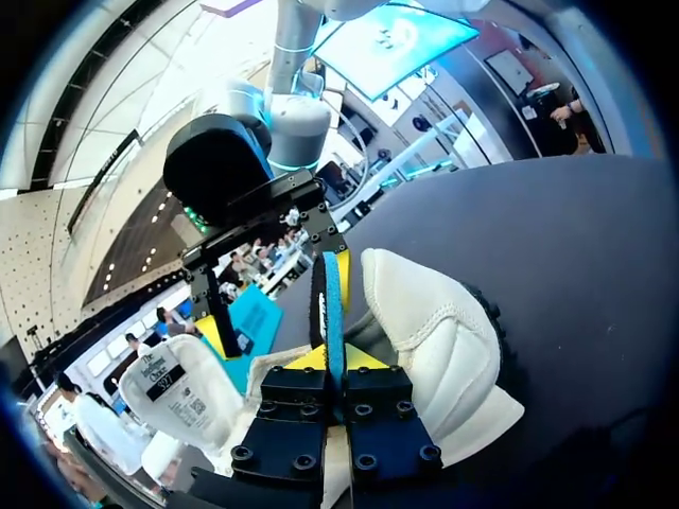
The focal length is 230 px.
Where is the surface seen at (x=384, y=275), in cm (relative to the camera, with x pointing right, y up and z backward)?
(1.8, -0.6, -8.7)

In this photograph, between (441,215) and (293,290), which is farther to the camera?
(293,290)

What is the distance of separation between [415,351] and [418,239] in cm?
33.1

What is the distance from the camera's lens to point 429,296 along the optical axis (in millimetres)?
82

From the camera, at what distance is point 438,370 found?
0.072m

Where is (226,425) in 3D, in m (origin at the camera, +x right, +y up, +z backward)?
(-0.076, -0.114, -0.109)

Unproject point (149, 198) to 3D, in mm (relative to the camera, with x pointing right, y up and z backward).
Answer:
(-5217, 1692, -4405)

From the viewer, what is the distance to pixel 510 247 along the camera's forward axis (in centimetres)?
18.1

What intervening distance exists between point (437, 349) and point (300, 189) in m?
0.134

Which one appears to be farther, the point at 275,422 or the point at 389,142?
the point at 389,142

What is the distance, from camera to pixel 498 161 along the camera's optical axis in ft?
4.499

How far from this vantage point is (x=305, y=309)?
1.833 feet

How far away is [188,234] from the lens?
19.786ft

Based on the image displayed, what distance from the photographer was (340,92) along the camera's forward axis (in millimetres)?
4238

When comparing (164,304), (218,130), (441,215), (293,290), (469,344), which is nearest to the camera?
(469,344)

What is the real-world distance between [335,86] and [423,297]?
18.938 feet

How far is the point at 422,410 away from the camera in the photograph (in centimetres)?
7.4

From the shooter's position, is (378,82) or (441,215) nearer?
(441,215)

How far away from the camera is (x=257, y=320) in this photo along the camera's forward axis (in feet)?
1.792

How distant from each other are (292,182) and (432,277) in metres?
0.120

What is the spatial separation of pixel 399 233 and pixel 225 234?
384 mm

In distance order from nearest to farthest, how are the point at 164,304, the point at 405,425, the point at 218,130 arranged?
the point at 405,425
the point at 218,130
the point at 164,304
